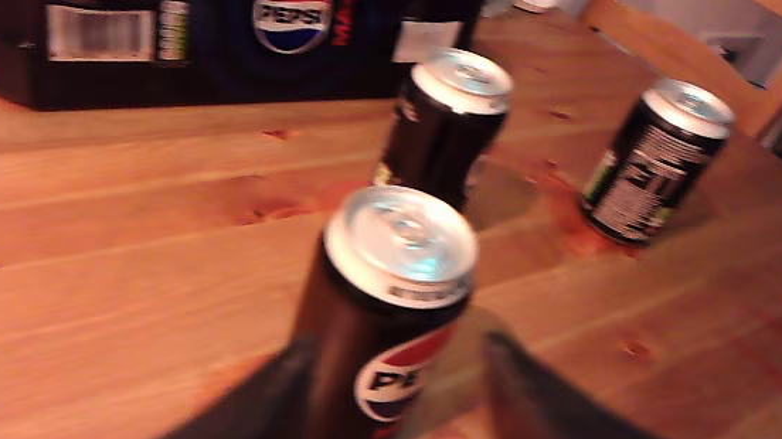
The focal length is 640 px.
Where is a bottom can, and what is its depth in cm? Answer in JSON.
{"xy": [387, 292], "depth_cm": 22.9}
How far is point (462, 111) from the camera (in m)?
0.366
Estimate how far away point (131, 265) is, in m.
0.342
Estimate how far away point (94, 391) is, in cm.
28.2
